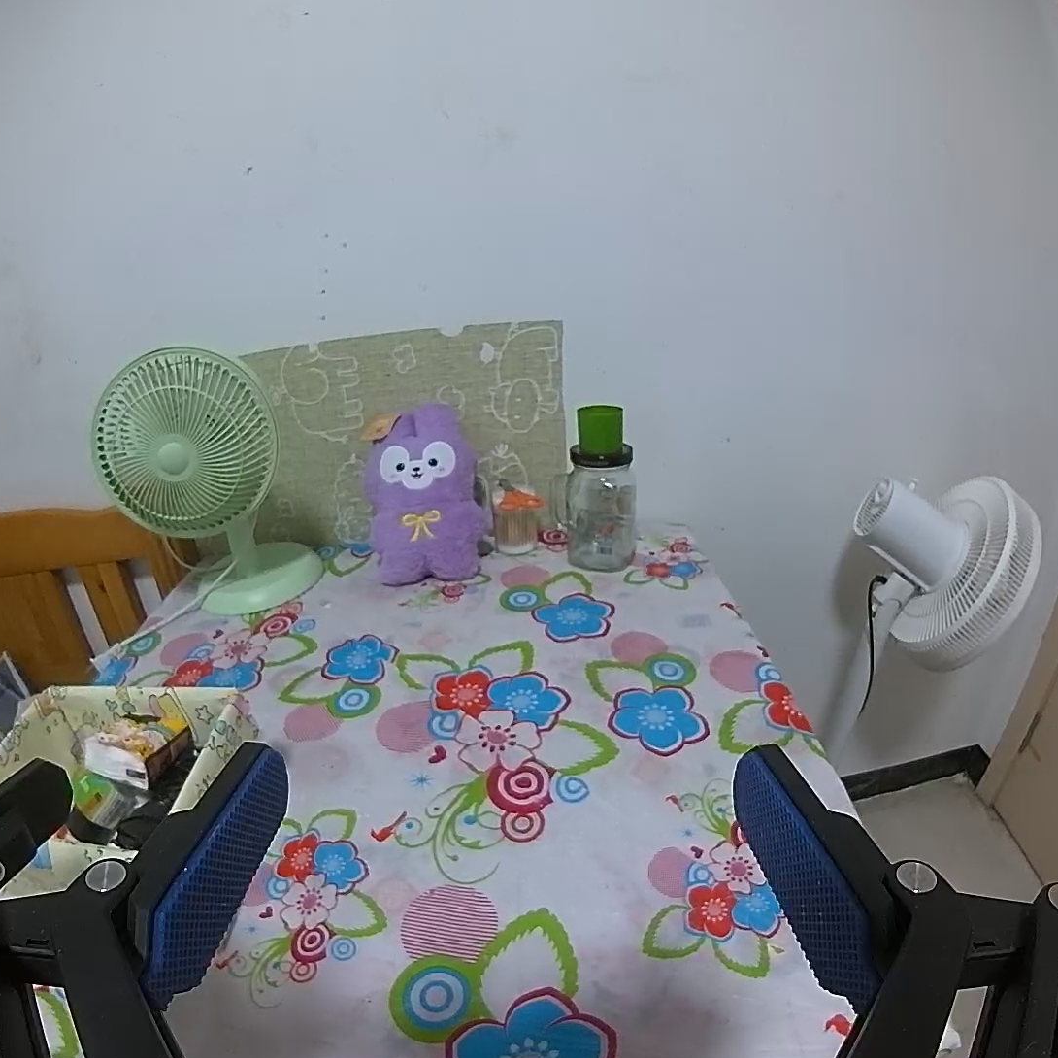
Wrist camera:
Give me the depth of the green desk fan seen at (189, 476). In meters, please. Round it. 0.54 meters
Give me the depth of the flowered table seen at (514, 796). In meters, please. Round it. 0.40 meters
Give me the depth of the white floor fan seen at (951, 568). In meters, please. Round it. 0.64 meters
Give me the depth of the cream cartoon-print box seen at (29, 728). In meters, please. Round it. 0.34 meters
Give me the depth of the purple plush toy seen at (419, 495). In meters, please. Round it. 0.68 meters
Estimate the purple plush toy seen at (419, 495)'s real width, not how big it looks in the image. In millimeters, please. 131 millimeters
